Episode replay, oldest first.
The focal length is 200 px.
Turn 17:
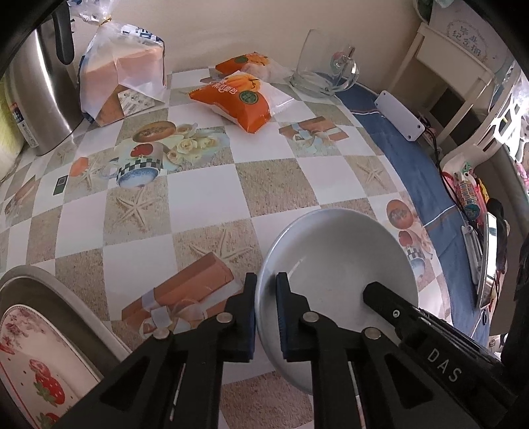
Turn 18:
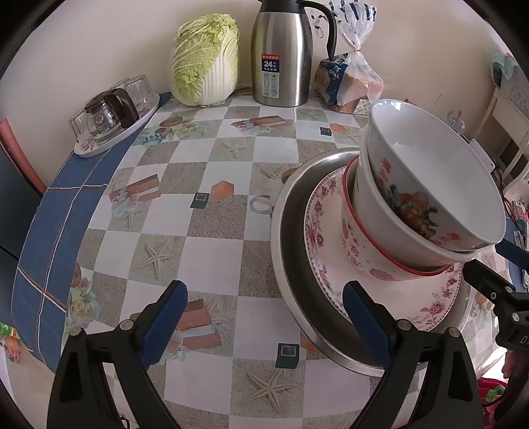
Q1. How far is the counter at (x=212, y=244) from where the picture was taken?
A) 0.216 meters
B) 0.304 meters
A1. A

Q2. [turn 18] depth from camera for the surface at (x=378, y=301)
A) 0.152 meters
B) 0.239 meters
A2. A

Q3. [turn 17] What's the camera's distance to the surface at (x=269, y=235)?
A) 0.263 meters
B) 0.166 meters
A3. B

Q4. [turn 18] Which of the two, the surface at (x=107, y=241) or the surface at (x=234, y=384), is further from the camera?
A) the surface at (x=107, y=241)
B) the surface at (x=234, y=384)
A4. A

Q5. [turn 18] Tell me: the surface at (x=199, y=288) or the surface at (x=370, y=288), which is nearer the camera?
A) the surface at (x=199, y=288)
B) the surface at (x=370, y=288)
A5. B

